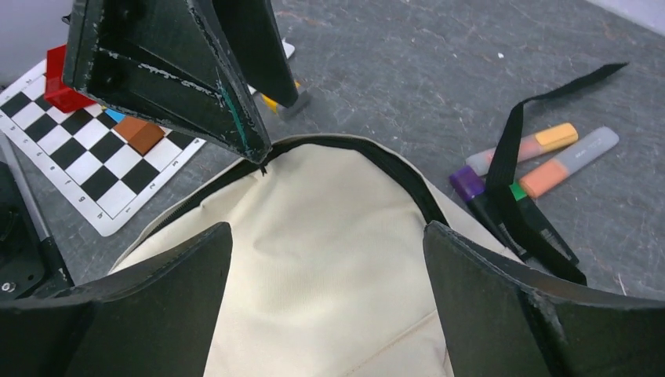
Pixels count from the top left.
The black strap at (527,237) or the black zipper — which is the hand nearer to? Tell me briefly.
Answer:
It's the black zipper that's closer.
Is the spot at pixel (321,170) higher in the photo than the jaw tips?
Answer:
Yes.
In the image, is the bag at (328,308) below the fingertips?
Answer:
Yes.
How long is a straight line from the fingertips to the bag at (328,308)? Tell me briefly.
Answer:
My estimate: 10.4 cm.
